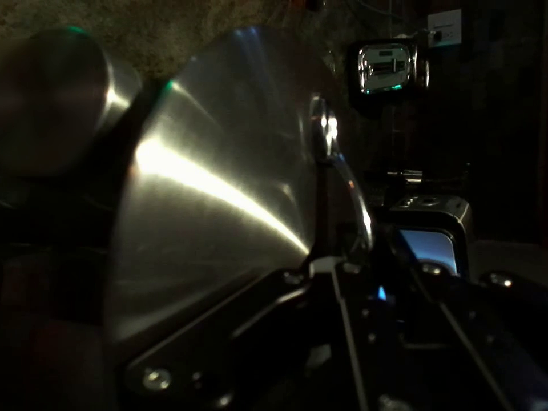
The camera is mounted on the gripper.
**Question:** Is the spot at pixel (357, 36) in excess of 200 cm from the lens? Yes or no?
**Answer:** No

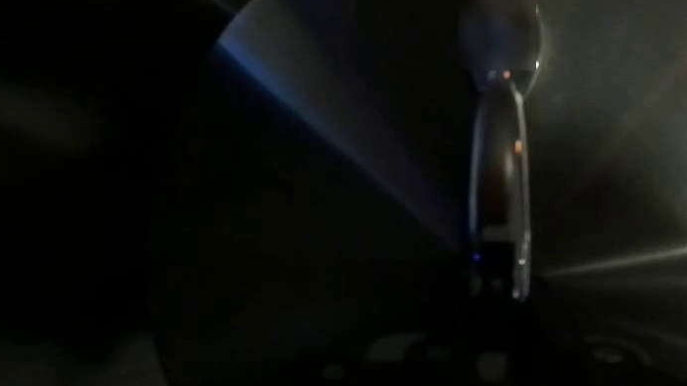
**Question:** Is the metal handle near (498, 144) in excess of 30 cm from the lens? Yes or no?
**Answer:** No

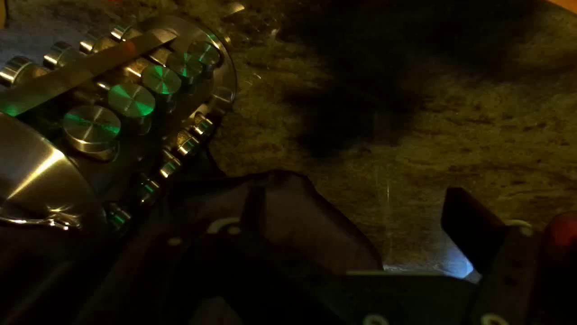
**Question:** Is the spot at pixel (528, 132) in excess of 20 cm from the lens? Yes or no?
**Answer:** Yes

